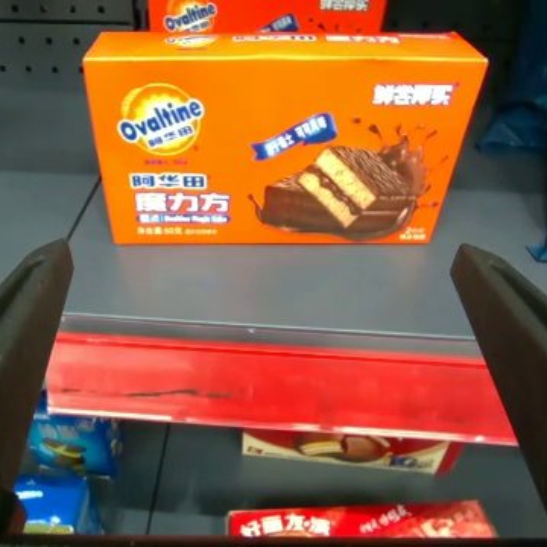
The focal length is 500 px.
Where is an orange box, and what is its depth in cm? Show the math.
Pixel: (278, 137)
Opposite edges: (94, 138), (462, 138)
Size in pixels = 462 - 94 = 368 px
True size ≈ 18.6 cm
Depth = focal length · true size / size in pixels = 500 · 18.6 / 368 = 25.3 cm
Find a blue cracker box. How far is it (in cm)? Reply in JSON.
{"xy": [75, 441], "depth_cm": 57.0}
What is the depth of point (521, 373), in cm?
9.4
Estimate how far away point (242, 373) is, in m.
0.236
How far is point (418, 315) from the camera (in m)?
0.245
